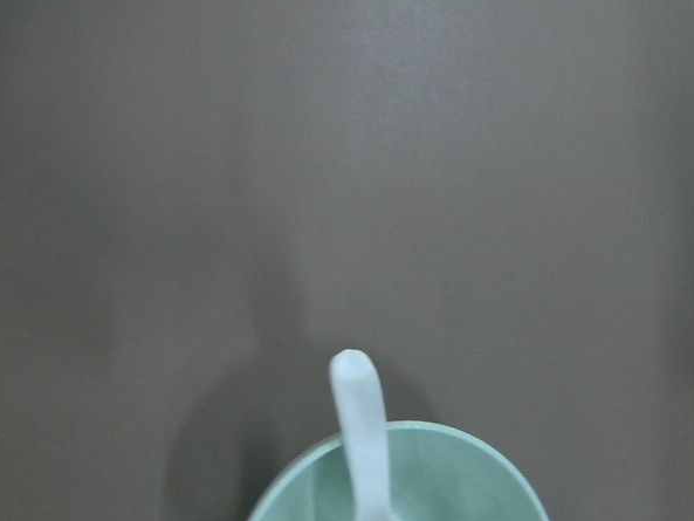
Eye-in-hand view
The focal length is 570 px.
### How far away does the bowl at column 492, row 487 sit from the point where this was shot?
236 mm

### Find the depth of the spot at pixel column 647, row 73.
290 mm

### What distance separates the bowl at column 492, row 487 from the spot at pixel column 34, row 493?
184 mm

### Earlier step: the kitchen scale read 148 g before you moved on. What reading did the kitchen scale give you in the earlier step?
The kitchen scale read 148 g.

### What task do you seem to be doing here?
Possibly handling a spoon and bowl

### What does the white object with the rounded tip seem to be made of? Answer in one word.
Plastic

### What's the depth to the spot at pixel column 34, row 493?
240 mm

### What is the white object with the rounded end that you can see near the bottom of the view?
A spoon handle, it seems

